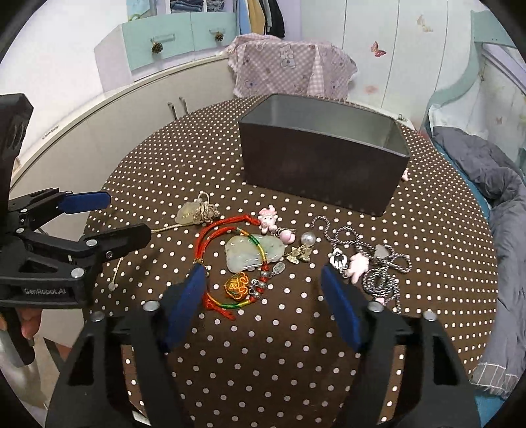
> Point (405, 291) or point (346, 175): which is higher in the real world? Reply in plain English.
The one that's higher is point (346, 175).
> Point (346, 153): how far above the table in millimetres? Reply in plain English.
Measured up from the table, point (346, 153) is at 57 millimeters.
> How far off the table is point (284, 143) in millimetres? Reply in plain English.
Relative to the table, the height of point (284, 143) is 54 millimeters.
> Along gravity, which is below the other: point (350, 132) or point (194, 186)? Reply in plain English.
The one that's lower is point (194, 186).
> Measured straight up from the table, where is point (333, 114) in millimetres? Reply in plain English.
Relative to the table, the height of point (333, 114) is 53 millimeters.
